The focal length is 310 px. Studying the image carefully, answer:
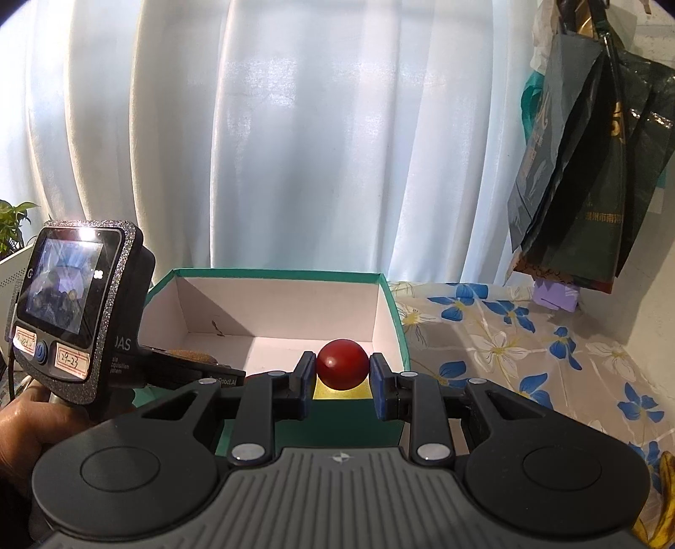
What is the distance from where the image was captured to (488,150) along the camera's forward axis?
0.481 m

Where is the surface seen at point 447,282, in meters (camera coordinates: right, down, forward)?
(0.219, -0.003, 0.622)

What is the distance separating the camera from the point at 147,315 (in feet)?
1.049

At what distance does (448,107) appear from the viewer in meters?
0.448

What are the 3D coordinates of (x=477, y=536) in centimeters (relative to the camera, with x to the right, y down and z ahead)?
(2.1, 3.8, 3.3)

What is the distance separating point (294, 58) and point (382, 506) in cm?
53.7

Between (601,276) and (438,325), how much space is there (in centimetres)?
26.1

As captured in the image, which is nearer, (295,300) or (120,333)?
(120,333)

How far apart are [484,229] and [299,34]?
1.592 feet

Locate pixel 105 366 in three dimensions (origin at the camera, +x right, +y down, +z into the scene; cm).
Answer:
(-9.7, 3.4, 10.0)

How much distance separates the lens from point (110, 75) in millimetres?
347

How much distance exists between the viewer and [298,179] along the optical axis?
19.95 inches

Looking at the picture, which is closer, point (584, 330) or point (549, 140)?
point (549, 140)

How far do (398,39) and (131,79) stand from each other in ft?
1.422

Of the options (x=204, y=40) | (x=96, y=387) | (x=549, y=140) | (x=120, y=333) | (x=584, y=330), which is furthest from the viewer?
(x=584, y=330)

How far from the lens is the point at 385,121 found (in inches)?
18.52

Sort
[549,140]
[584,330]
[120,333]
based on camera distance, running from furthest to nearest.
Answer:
[584,330] → [549,140] → [120,333]

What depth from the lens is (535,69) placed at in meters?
0.341

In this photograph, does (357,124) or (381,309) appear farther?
(357,124)

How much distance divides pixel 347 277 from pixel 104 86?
547mm

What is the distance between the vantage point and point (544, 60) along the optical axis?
1.035ft

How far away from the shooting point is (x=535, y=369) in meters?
0.379

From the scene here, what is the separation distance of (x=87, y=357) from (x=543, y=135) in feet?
1.633
